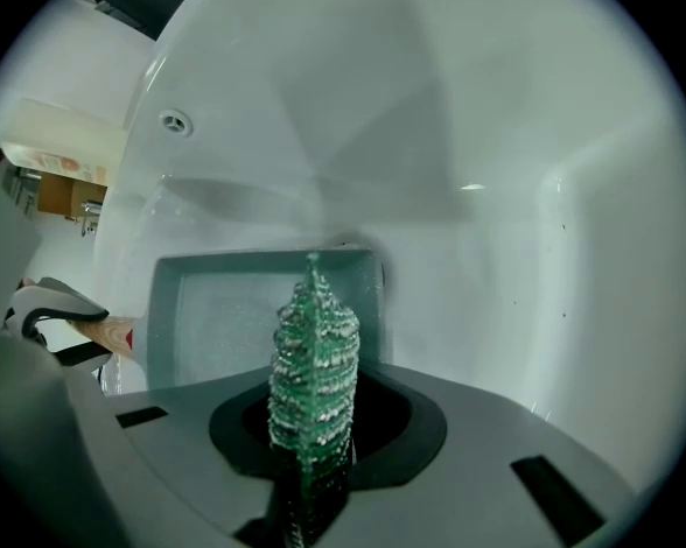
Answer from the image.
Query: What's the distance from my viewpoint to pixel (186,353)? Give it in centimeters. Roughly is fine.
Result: Approx. 13 cm.
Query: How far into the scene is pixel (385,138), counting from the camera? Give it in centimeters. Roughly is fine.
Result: Approx. 8 cm.
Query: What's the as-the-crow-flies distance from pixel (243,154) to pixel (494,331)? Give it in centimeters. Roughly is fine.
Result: Approx. 22 cm.
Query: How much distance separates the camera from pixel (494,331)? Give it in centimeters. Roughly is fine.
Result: Approx. 9 cm.
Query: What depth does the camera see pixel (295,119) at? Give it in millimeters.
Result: Approx. 80 mm.
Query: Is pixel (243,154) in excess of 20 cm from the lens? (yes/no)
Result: No.
